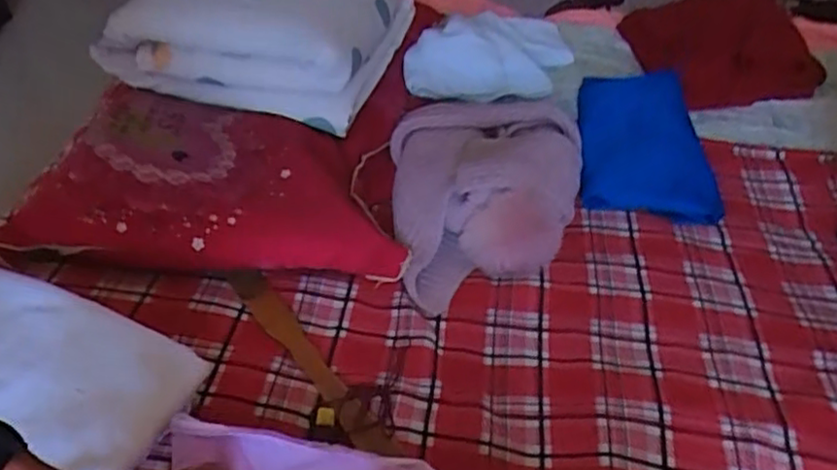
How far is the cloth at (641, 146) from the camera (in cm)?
92.6
